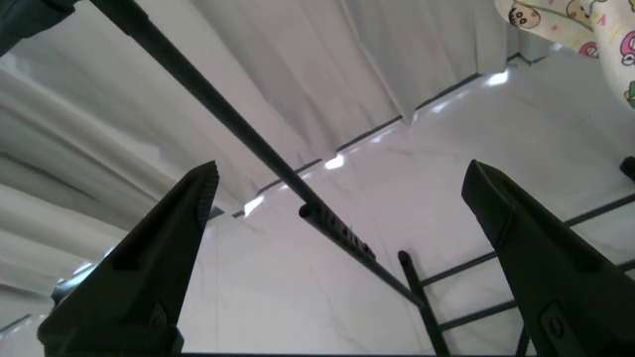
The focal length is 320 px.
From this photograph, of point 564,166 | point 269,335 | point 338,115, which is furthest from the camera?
point 338,115

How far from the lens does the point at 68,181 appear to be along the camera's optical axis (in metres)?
1.301

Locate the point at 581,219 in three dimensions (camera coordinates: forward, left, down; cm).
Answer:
(96.3, -79.8, 11.9)

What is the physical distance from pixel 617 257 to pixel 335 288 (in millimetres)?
846

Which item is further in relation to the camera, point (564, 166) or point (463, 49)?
point (463, 49)

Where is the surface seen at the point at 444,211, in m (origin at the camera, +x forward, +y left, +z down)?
(1.179, -0.466, 0.116)

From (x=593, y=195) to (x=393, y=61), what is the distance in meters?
0.805

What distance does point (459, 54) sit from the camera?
132.5cm

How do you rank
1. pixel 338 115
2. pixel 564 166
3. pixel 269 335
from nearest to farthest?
pixel 564 166 → pixel 269 335 → pixel 338 115

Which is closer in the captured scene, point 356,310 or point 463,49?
point 356,310

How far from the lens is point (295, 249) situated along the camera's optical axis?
138.6cm

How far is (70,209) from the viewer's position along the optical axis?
4.127ft

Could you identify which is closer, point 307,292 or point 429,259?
point 429,259

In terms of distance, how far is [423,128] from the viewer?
4.604 feet

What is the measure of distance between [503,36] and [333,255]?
3.551 ft

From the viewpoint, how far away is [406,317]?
1.050 metres

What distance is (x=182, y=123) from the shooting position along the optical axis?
4.188ft

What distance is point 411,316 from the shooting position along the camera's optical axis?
1046 mm

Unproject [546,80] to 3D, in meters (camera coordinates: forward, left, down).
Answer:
(1.247, -0.895, -0.388)

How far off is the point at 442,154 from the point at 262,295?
36.91 inches

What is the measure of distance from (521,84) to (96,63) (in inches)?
61.30

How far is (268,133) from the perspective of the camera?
1.380 metres

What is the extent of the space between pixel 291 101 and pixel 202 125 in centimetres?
37.3
